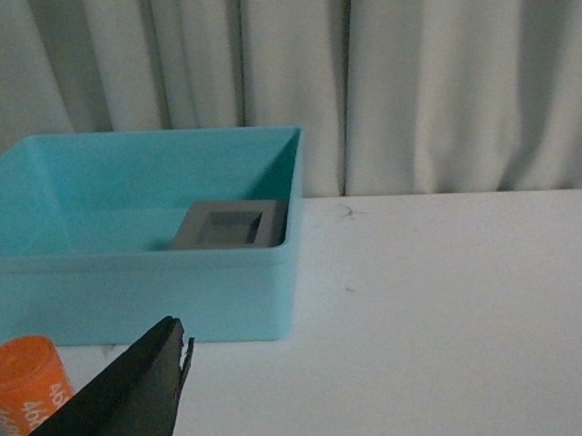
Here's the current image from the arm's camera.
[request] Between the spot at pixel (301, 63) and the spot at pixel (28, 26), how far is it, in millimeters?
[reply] It comes to 277 mm.
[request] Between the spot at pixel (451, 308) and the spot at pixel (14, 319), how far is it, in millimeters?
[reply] It comes to 367 mm.
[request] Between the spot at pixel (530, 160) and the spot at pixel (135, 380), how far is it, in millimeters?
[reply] It comes to 615 mm.
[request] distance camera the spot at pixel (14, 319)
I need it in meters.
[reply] Around 0.446 m.
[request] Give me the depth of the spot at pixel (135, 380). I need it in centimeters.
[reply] The camera is 8.3 cm from the spot at pixel (135, 380).
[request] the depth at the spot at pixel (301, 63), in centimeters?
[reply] Roughly 55.4 cm from the viewpoint.
